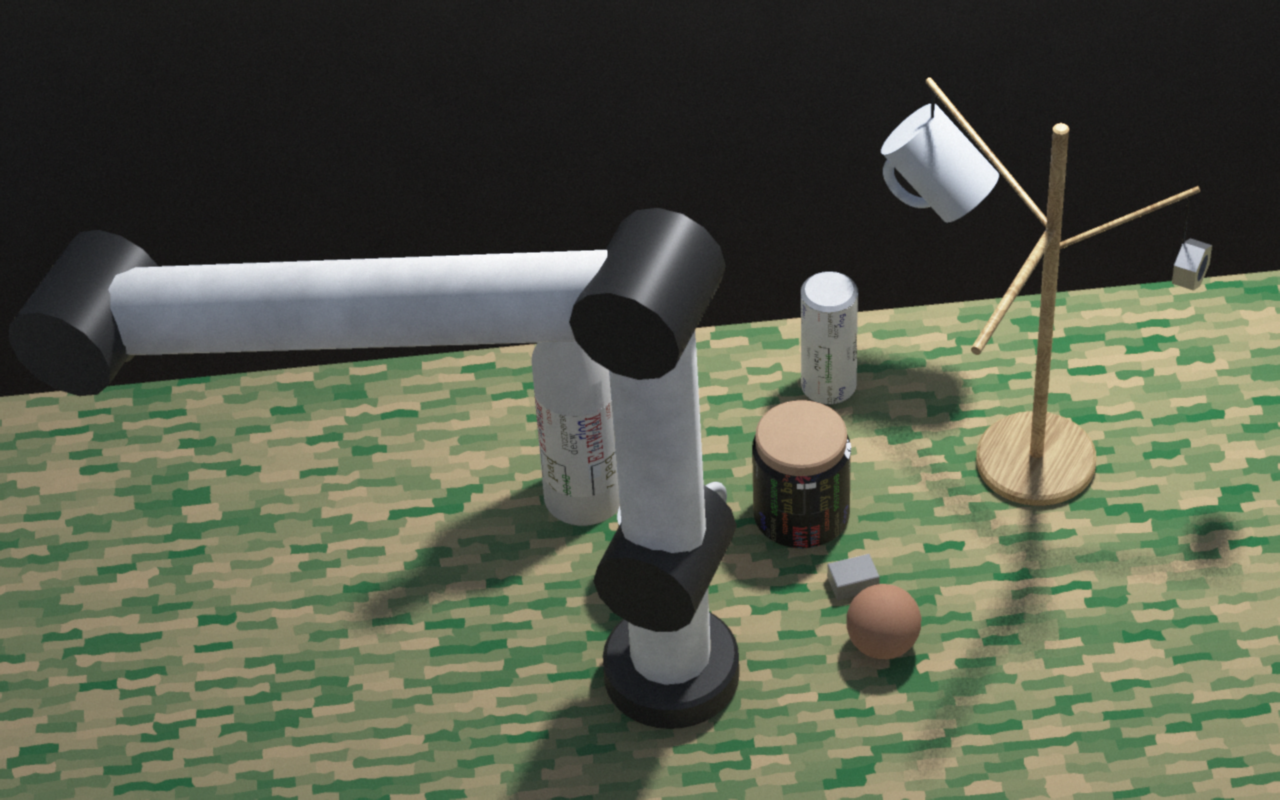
Prompt: What's the range from the camera to the block at pixel x=852, y=576?
[A] 5.19 meters
[B] 2.93 meters
Response: B

Prompt: Is the jar at pixel x=801, y=474 nearer than 1 meter to the camera or not?
[A] No
[B] Yes
Response: A

Prompt: what is distance of the bottle at pixel x=575, y=434 to the camera
[A] 1.50 meters
[B] 2.92 meters
[C] 5.69 meters
Response: B

Prompt: distance from camera to the mug at pixel x=937, y=165?
[A] 0.62 meters
[B] 2.93 meters
[C] 1.35 meters
Response: B

